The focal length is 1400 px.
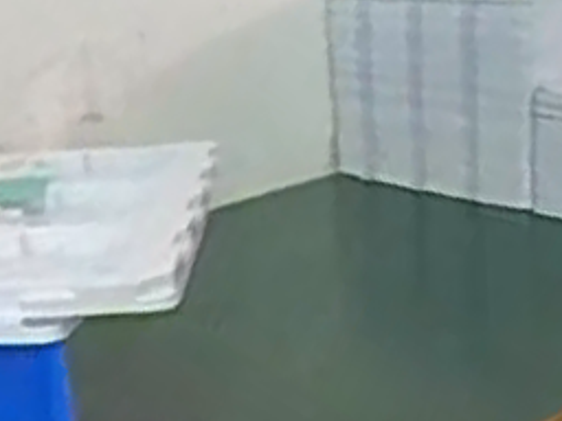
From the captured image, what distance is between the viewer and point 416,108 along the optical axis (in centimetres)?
148.1

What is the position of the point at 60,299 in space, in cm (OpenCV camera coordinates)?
(-9.8, 4.0, 62.5)

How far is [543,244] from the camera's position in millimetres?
1412

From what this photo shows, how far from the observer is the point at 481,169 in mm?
1362

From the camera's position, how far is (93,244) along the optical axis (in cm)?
71.5

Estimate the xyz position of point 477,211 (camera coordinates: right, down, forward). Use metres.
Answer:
(0.201, 0.001, 1.424)

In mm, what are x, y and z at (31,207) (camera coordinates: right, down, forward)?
(-141, -2, 795)

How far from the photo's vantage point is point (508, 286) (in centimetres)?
152.5

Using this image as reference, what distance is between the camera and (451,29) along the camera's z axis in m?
1.390

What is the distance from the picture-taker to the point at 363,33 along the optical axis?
148.3 centimetres

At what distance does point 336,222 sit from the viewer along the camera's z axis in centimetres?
152.4

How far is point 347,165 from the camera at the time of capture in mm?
1597
